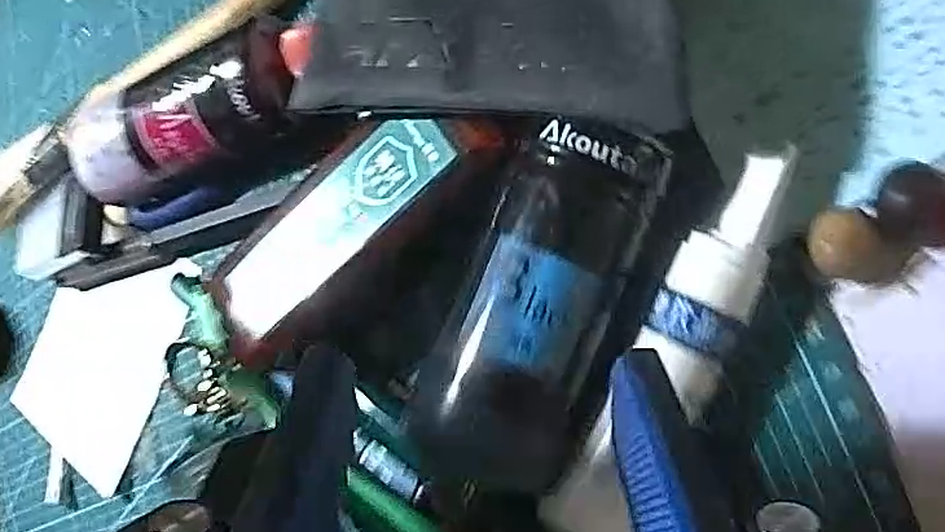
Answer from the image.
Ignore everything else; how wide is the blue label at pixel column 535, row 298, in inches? 1.0
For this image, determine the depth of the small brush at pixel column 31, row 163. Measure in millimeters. 284
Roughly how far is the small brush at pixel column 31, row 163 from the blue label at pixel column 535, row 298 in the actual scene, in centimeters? 22.2
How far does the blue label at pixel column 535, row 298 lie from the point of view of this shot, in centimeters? 17.3
